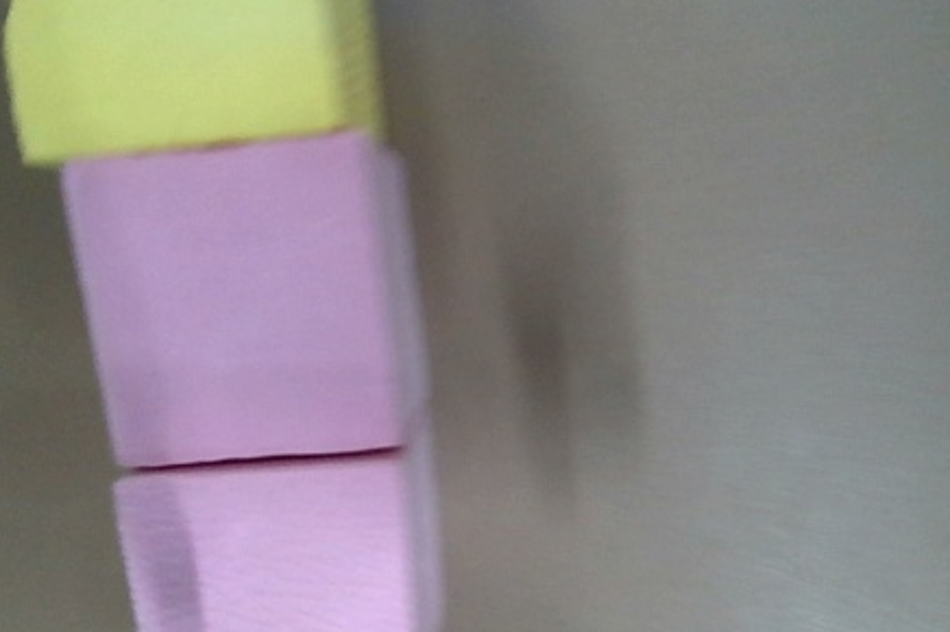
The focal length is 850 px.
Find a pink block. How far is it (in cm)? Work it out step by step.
Location: (247, 271)
Edges: (231, 147), (263, 457)
Span in pixels = √((263 − 231)² + (457 − 147)²) = 312 px
Actual span ≈ 6.0 cm
Depth = focal length × actual span ÷ span in pixels = 850 × 6.0 ÷ 312 = 16.3 cm
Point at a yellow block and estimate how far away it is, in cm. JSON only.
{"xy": [190, 11], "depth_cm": 15.2}
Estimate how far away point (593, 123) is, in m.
0.209
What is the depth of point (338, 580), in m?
0.171
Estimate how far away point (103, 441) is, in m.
0.234
